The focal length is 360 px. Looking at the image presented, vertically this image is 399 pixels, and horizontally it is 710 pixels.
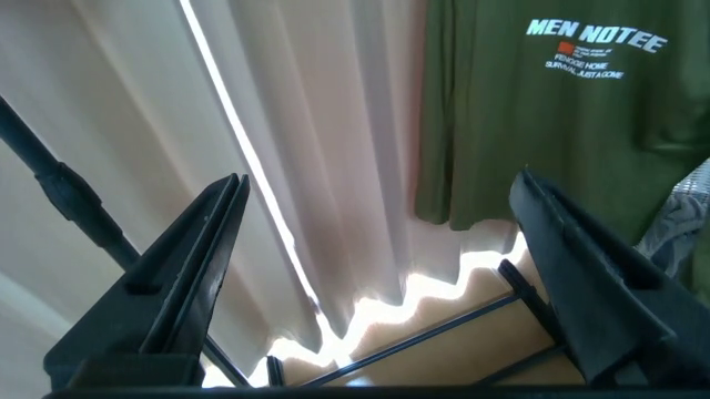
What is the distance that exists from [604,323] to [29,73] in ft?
1.784

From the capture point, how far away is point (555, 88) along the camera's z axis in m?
0.443

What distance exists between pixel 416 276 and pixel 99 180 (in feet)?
2.629

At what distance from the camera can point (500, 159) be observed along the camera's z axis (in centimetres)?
55.8

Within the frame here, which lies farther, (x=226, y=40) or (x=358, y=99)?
(x=358, y=99)

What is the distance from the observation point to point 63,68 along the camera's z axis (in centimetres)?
41.2

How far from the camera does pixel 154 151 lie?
1.760 feet

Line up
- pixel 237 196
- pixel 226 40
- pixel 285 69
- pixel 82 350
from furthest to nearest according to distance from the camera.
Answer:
pixel 285 69 > pixel 226 40 > pixel 237 196 > pixel 82 350

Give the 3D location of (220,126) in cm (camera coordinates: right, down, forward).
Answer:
(-18.2, -10.5, 50.2)

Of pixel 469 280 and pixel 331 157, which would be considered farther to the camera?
pixel 469 280

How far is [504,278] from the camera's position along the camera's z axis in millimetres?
1067

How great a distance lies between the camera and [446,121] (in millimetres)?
572

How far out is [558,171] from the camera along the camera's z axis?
1.666 feet

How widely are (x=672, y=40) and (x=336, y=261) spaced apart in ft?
2.206

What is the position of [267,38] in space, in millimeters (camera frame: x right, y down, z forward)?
(-110, -220, 479)

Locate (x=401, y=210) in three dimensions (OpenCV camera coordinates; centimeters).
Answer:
(11.1, 1.8, 78.4)

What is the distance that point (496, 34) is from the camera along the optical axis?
448 mm

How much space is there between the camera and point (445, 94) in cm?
54.3

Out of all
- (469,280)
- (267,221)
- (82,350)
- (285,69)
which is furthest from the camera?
(469,280)

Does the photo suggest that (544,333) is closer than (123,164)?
No

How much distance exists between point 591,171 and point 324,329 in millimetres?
750

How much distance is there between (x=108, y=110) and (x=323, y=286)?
21.78 inches

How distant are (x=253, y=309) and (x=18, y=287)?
1.494 feet
